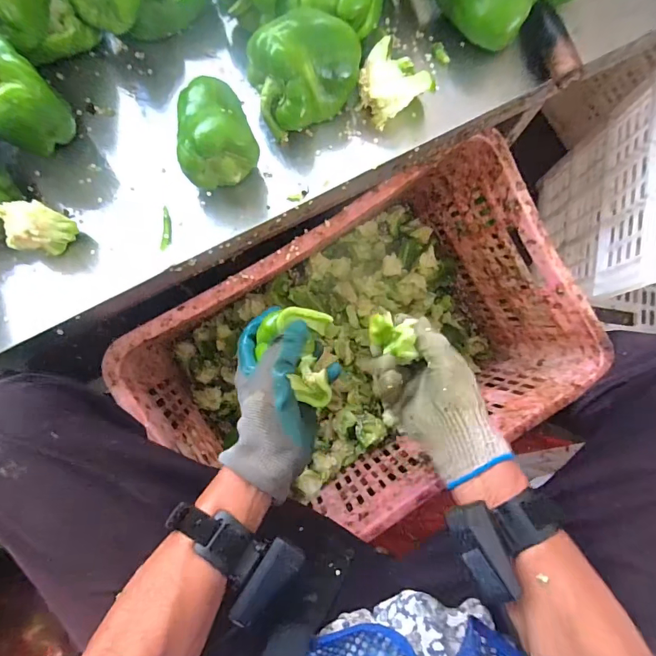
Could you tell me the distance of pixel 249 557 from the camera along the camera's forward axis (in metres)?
0.331

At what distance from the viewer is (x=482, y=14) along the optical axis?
42.6 centimetres

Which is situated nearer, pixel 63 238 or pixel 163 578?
pixel 163 578

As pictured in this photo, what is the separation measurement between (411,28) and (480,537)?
1.594ft

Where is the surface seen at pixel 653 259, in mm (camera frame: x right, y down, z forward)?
(379, -78, 521)

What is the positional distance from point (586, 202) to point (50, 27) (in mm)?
706

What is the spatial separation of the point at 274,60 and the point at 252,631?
48.4 cm

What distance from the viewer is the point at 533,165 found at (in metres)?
0.871

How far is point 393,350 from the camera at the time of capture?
41.4cm

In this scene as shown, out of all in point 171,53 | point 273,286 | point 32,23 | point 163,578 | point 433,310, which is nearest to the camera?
point 163,578

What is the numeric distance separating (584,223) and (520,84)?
29.6 cm

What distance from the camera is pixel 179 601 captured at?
290 millimetres

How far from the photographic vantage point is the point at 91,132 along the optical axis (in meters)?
0.427

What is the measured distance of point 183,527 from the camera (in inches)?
12.75

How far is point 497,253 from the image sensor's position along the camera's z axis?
60.3 cm

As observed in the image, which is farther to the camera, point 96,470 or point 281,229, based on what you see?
point 281,229

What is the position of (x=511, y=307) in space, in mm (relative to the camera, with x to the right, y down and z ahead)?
(274, -29, 658)

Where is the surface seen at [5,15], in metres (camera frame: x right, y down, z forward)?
(-0.251, -0.242, 0.336)

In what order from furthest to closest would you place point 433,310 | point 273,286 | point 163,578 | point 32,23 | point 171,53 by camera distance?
point 433,310 > point 273,286 > point 171,53 > point 32,23 > point 163,578

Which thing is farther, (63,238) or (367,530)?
(367,530)

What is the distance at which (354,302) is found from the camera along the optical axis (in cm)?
66.4

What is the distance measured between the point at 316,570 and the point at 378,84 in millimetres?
470

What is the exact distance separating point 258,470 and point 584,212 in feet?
2.076
